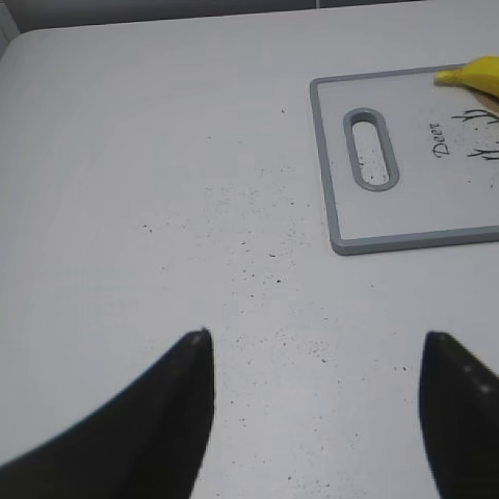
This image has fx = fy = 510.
**Question:** Along the approach axis only, how far from the fingertips to the board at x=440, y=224?
[A] 216.6 cm
[B] 56.0 cm
[C] 28.5 cm
[D] 110.1 cm
**Answer:** C

**Question:** so is the board left of the tool tip or what
[A] No
[B] Yes
**Answer:** A

